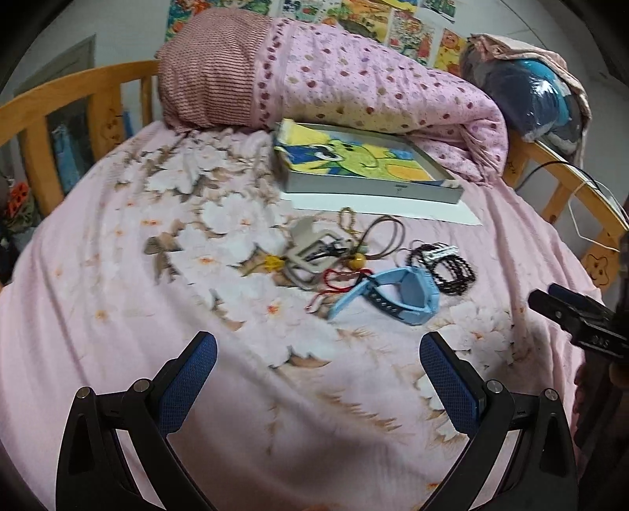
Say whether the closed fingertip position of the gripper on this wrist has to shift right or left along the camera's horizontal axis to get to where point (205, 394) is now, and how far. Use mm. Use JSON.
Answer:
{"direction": "left", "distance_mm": 75}

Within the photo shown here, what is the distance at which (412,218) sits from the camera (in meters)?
0.346

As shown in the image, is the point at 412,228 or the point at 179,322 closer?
the point at 179,322

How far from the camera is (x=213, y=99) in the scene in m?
0.401

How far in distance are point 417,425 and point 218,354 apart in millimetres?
158

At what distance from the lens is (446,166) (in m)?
0.542

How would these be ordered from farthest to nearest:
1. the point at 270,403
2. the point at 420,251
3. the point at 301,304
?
the point at 420,251 → the point at 301,304 → the point at 270,403

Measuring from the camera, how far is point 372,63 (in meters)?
0.397

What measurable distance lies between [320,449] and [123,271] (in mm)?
232

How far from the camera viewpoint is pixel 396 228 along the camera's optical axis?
1.046 ft

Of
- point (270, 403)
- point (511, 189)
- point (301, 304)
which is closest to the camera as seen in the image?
point (270, 403)

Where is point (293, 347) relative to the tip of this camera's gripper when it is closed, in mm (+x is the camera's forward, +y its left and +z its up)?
(44, 17, -27)

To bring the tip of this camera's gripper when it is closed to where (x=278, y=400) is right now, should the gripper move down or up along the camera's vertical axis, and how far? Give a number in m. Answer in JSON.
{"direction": "down", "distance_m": 0.054}

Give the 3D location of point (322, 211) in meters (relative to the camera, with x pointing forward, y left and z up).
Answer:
(0.316, -0.008, 0.072)

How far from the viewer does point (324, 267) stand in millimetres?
210

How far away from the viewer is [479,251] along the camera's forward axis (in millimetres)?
321

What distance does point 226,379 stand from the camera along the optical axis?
14.5 centimetres

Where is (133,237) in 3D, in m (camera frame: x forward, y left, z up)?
(0.200, 0.193, 0.029)

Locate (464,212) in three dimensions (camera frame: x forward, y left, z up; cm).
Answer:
(40.5, -29.5, 10.5)

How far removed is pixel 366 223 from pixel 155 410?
303 millimetres

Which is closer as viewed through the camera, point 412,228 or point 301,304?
point 301,304

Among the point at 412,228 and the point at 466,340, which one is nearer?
the point at 466,340

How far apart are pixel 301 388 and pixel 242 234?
0.567ft

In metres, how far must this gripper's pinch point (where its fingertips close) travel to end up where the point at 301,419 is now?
0.066

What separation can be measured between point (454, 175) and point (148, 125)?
77.6 cm

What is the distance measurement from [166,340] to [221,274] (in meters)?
0.079

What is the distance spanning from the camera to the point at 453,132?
1.716 feet
